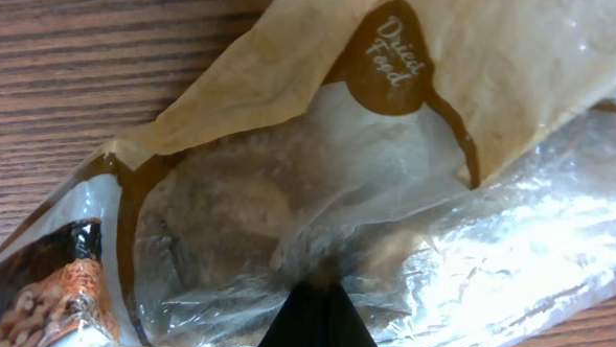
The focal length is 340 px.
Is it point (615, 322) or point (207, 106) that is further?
point (615, 322)

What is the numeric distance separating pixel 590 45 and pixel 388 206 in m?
0.068

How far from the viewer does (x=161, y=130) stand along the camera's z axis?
0.092 metres

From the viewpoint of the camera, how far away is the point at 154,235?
0.098 m

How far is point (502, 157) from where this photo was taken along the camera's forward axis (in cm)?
9.6

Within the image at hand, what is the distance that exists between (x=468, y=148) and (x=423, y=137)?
0.014 m

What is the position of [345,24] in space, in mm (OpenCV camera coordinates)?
(9, -37, 85)

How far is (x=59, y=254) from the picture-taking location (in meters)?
0.098

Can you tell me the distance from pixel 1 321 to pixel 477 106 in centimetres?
15.0

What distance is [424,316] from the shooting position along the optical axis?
0.365ft

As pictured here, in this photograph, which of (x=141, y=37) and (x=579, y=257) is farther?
(x=579, y=257)

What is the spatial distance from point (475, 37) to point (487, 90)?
1.4 centimetres

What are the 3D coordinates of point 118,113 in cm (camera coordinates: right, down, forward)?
(-5.3, -1.7, 9.6)

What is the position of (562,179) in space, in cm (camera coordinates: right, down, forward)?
(7.8, 0.2, 10.0)

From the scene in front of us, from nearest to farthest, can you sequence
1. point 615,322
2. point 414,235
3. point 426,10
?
point 426,10 → point 414,235 → point 615,322

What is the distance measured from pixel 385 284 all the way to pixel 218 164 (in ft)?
0.206

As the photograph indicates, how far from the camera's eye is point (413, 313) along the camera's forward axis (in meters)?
0.109

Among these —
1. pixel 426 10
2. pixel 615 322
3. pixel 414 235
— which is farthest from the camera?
pixel 615 322

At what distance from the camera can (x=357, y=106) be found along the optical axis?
9.2 cm

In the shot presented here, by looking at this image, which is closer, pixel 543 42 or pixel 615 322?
pixel 543 42

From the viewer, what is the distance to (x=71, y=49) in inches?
3.48

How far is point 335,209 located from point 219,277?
39 millimetres

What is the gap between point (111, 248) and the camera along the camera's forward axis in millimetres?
98
